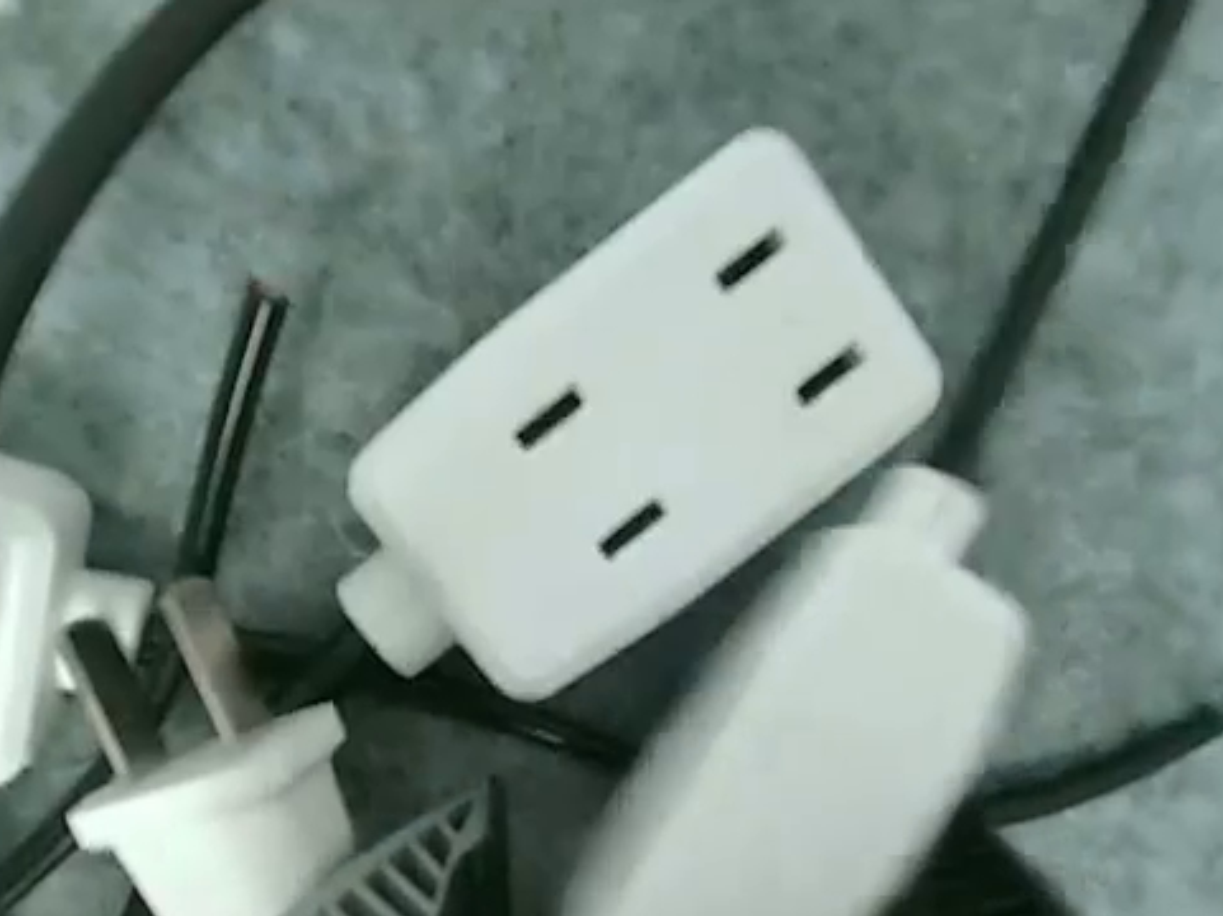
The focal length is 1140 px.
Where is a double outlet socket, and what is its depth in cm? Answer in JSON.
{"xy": [644, 421], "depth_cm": 10.0}
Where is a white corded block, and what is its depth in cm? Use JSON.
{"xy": [802, 777], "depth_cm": 10.1}
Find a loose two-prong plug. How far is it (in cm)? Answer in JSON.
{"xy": [214, 810], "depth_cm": 10.1}
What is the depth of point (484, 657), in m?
0.105
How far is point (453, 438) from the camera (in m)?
0.099
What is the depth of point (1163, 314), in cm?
12.3
